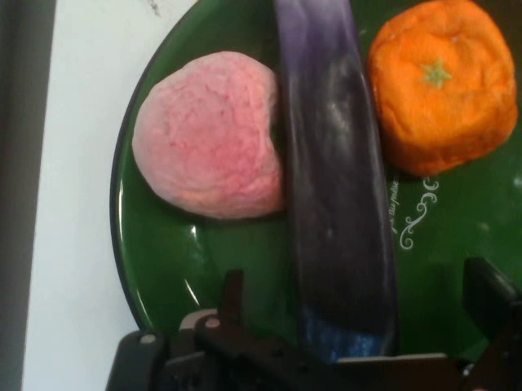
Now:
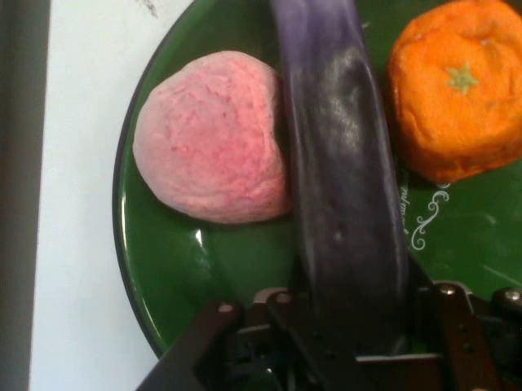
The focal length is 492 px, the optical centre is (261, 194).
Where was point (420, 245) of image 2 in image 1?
[408, 245]
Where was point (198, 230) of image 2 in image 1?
[193, 225]
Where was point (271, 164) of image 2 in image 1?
[265, 162]
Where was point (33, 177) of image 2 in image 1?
[33, 169]
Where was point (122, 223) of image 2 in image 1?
[120, 216]
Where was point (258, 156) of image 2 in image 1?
[253, 154]
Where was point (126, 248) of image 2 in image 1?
[122, 240]
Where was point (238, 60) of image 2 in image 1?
[237, 61]
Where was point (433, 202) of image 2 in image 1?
[421, 203]
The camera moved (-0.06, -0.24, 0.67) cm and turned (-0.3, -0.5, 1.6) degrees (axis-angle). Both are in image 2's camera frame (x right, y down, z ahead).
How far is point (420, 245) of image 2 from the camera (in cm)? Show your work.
Same point in image 1: (408, 245)
Lens distortion: small
Corrected for the turn = (408, 245) rotated by (0.3, 0.5, -1.6) degrees = (414, 238)
Parallax in y = 238 - 245 = -7 px, too small to triangulate
Depth by eye ≈ 21.4 cm
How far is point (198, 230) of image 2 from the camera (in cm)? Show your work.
Same point in image 1: (193, 225)
Lens distortion: small
Corrected for the turn = (193, 225) rotated by (0.3, 0.5, -1.6) degrees = (198, 224)
Parallax in y = 224 - 230 = -6 px, too small to triangulate
Depth by eye ≈ 23.8 cm
